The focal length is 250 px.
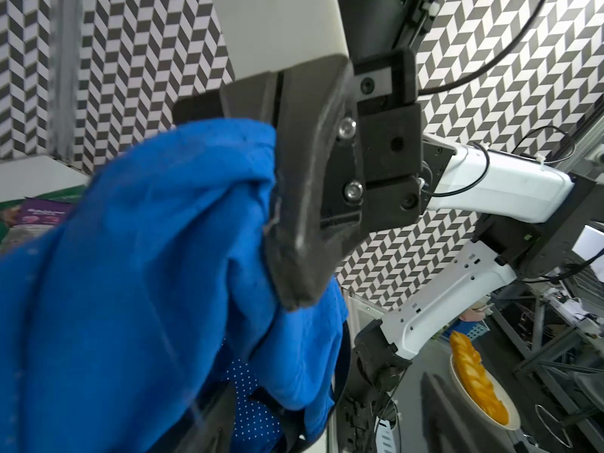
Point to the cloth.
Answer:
[137,275]

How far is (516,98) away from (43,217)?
0.865 m

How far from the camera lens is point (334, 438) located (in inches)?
14.67

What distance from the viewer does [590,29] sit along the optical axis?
47.1 cm

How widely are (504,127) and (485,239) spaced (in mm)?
335

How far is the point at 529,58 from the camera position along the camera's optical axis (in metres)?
0.493

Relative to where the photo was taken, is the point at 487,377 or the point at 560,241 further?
the point at 487,377

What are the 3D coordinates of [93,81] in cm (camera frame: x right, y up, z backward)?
(-44.0, 28.4, -55.1)

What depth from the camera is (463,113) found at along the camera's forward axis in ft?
1.757

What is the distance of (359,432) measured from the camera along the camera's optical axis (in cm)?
38.3

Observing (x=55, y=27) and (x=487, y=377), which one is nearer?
(x=55, y=27)

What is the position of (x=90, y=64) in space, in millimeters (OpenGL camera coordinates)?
(-433, 309, -538)

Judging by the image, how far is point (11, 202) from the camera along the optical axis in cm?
41.8

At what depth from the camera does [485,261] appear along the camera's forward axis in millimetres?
334

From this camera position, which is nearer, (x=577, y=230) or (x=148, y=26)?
(x=577, y=230)

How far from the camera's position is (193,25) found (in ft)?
1.642

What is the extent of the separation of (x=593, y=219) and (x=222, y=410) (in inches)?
16.75

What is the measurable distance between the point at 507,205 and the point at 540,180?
36mm
